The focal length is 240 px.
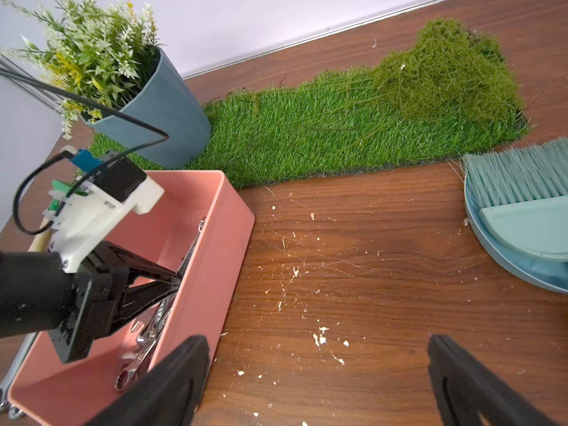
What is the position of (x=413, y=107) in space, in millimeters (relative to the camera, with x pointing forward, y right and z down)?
(275, 155, -118)

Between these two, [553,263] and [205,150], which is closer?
[553,263]

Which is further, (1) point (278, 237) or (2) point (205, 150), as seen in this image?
(2) point (205, 150)

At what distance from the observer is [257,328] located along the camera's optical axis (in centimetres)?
26.7

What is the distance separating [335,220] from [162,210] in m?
0.250

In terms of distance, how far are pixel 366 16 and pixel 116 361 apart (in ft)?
2.061

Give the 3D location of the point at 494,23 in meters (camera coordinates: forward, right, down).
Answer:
(0.319, 0.302, -0.254)

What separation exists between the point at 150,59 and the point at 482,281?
471mm

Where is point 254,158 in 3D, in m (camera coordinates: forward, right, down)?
(0.366, -0.043, -0.077)

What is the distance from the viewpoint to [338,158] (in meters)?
0.308

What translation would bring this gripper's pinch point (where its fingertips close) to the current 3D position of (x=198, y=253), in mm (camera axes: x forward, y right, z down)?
(136, -87, -15)

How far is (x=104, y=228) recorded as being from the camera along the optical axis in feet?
0.678

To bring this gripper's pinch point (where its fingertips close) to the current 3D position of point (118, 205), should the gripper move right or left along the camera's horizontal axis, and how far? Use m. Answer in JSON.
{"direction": "left", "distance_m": 0.145}

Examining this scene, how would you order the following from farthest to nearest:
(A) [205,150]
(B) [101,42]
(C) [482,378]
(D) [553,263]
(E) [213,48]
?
(E) [213,48]
(A) [205,150]
(B) [101,42]
(D) [553,263]
(C) [482,378]

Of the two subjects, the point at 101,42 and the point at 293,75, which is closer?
the point at 101,42

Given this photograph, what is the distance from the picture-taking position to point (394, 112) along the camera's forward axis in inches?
11.98

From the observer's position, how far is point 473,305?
200 millimetres

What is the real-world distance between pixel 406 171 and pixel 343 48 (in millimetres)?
273

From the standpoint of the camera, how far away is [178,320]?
0.706 feet

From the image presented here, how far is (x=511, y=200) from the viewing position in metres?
0.206

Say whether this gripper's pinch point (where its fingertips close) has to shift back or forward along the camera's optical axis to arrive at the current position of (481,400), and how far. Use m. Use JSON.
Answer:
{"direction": "back", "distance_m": 0.037}

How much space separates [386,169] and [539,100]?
0.184 metres

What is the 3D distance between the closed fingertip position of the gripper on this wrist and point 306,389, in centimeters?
16.7

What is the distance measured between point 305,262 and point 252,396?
134mm

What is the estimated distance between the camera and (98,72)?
11.44 inches

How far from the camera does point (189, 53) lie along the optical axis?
21.77 inches

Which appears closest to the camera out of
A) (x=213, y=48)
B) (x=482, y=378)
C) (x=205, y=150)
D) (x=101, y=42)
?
(x=482, y=378)
